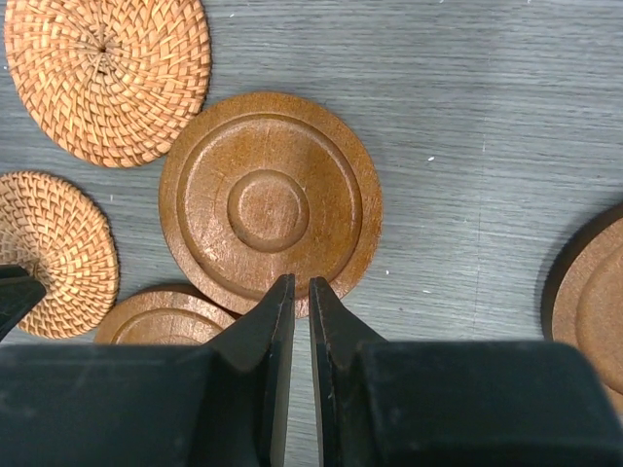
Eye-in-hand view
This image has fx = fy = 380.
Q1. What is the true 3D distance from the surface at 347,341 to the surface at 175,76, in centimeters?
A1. The distance is about 15.2 centimeters.

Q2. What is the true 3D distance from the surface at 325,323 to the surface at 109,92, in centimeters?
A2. The distance is about 16.1 centimeters.

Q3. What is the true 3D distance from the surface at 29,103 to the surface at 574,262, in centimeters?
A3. The distance is about 27.0 centimeters.

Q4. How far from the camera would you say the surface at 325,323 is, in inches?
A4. About 3.7 inches.

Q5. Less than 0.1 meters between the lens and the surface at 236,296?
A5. No

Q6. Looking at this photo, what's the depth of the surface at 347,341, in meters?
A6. Somewhere near 0.081 meters.

